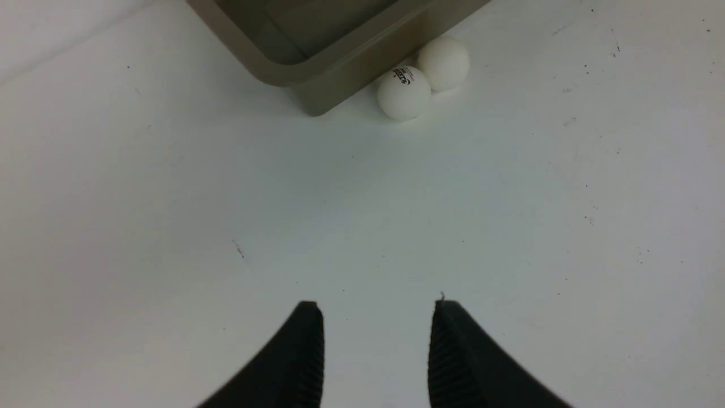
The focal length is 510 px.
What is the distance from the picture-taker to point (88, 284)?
0.362m

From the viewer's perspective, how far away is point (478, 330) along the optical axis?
3.98 inches

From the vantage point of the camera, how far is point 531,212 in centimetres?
36.2

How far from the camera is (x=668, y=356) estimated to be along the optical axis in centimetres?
31.5

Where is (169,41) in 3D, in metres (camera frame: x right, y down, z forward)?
(-0.174, -0.150, 0.455)

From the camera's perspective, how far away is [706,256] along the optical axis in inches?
13.40

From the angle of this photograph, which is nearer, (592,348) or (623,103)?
(592,348)

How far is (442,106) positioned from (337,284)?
16.4cm

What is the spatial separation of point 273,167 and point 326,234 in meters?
0.071

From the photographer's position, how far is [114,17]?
0.465 metres

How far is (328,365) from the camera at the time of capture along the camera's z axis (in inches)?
12.86

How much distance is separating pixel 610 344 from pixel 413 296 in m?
0.125

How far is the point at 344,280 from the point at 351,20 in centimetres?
23.7

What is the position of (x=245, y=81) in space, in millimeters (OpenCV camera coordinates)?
(-100, -108, 429)

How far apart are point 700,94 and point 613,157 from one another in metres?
0.093

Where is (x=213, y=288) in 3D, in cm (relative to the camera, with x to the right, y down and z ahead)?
(-10.5, 5.4, 35.4)

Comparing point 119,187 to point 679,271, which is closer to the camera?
point 679,271

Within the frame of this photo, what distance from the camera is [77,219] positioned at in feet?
1.263

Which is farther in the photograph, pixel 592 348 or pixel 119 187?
pixel 119 187

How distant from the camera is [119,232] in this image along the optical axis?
0.378 m

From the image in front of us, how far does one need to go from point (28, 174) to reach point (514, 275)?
0.377 metres

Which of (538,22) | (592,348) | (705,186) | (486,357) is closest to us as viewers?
(486,357)

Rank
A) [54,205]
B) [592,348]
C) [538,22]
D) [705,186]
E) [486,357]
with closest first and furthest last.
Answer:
[486,357]
[592,348]
[705,186]
[54,205]
[538,22]
